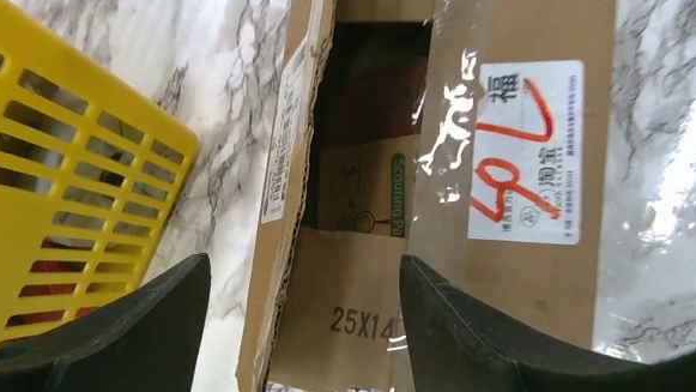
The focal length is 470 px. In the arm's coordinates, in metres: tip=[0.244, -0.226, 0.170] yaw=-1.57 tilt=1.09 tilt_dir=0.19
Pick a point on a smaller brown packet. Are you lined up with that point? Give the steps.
Smaller brown packet: pixel (362, 190)
Spot straight below the gripper: (358, 274)
Error right in the picture: about -0.004 m
Error up in the picture: about 0.044 m
Picture right, in the arm's axes = (cos(yaw), sin(yaw)) = (cos(-1.57), sin(-1.57)) = (0.001, -1.000)
Picture up, in the arm's axes = (-sin(yaw), cos(yaw)) = (1.000, 0.001)
Move = error right * picture right + error up * picture up = -0.004 * (0.001, -1.000) + 0.044 * (1.000, 0.001) = (0.044, 0.004) m
New position = tip + move = (0.244, -0.226) + (0.044, 0.004) = (0.288, -0.222) m
Length of the move = sqrt(0.044^2 + 0.004^2) = 0.044 m
Lined up (within 0.02 m)? 0.044 >= 0.02, so no
